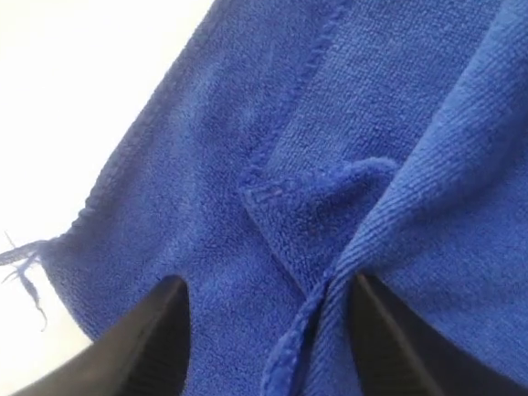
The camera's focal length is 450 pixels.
Q1. In the image seen by the wrist camera, must the arm shift upward or downward to aim at the deep blue terry cloth towel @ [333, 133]?
A1. up

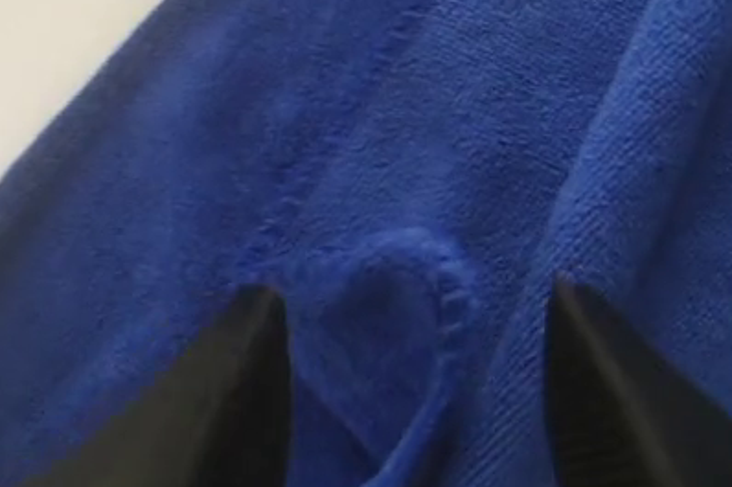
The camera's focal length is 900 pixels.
Q2. In the image seen by the wrist camera, must the arm shift upward or downward to aim at the deep blue terry cloth towel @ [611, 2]?
A2. up

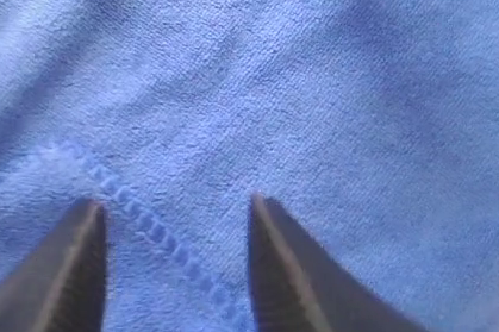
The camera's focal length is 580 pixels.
Q3. In the image seen by the wrist camera, must the arm shift upward or downward to aim at the blue towel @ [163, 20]?
A3. up

